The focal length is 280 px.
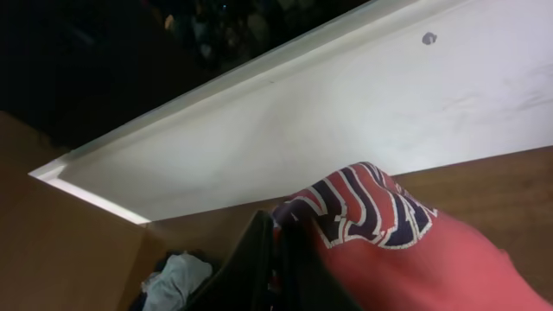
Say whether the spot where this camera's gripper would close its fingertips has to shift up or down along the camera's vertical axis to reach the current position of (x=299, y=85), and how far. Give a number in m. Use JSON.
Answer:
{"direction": "up", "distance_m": 0.153}

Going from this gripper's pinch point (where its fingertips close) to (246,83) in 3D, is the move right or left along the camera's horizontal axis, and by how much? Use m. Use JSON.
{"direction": "left", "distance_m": 0.047}

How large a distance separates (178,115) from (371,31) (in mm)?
389

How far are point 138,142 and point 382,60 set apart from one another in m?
0.552

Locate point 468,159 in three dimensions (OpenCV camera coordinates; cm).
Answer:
(41.0, 1.0, 58.5)

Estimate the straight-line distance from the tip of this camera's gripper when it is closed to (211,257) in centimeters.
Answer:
79.6

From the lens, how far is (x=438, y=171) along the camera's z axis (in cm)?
61.1

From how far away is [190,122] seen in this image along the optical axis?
1.914 ft

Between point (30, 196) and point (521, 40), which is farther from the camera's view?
point (30, 196)

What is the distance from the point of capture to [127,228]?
41.07 inches

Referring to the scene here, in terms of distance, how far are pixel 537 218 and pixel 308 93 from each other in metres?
0.448

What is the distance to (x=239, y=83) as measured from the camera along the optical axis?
19.47 inches

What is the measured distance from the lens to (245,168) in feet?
2.325

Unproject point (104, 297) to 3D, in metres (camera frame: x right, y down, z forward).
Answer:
(-0.550, 0.465, 0.904)

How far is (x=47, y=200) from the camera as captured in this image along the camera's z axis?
0.852 m

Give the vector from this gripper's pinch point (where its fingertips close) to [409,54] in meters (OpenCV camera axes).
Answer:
(0.198, -0.181, 0.313)

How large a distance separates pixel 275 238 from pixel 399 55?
0.417 meters

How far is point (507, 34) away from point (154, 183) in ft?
2.761

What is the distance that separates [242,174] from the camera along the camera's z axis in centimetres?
73.1

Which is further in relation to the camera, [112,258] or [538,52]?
[112,258]

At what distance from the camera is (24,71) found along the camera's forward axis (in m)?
0.791

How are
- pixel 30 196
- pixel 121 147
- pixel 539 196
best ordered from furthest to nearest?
1. pixel 30 196
2. pixel 121 147
3. pixel 539 196

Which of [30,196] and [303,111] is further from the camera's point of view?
[30,196]

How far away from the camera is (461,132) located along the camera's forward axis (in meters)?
0.524

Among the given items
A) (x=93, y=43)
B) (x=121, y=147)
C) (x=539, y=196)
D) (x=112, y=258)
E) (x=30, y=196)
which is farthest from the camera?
(x=112, y=258)

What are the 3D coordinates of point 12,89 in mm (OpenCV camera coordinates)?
(-747, -187, 794)

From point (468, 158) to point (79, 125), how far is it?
1.077m
